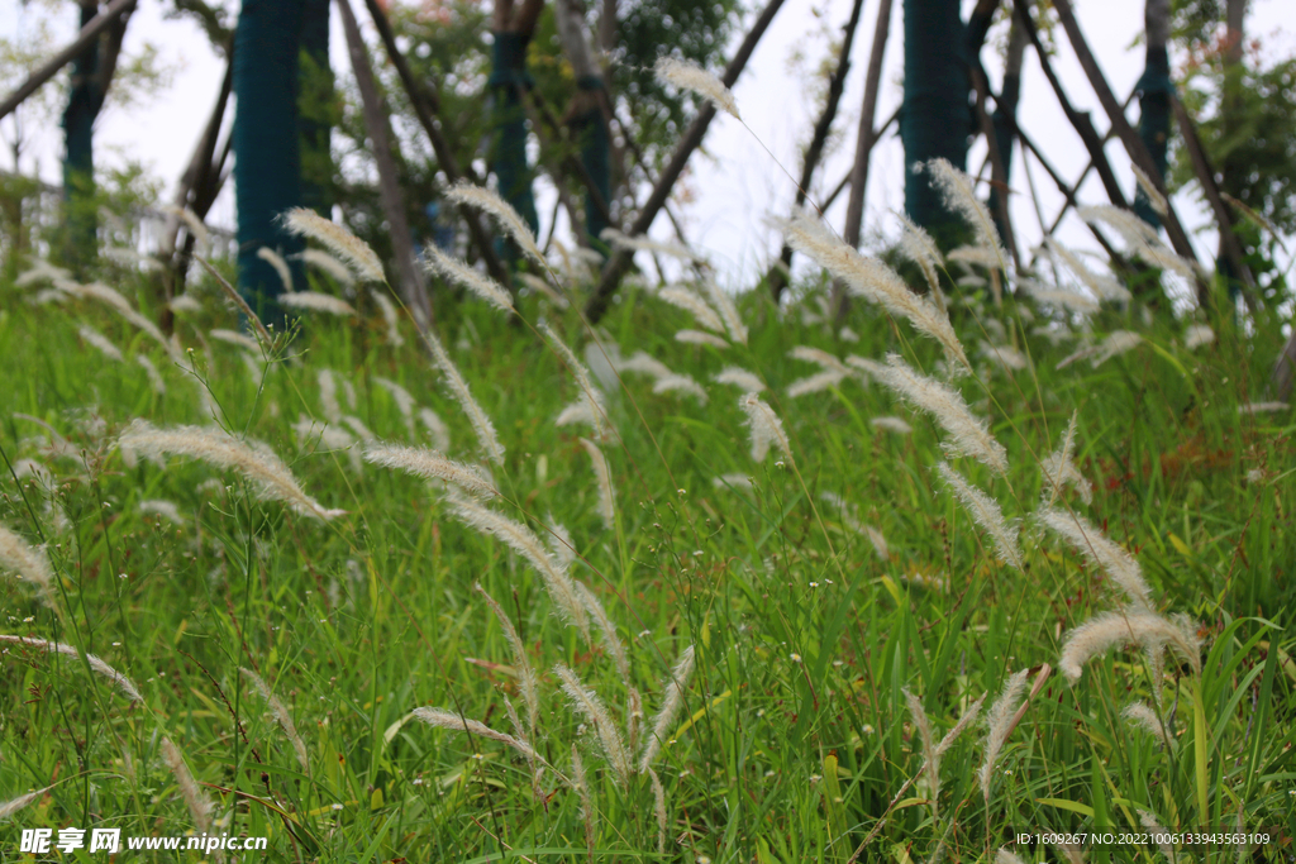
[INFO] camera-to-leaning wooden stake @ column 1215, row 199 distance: 3.3 m
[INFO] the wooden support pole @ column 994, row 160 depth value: 4.1 m
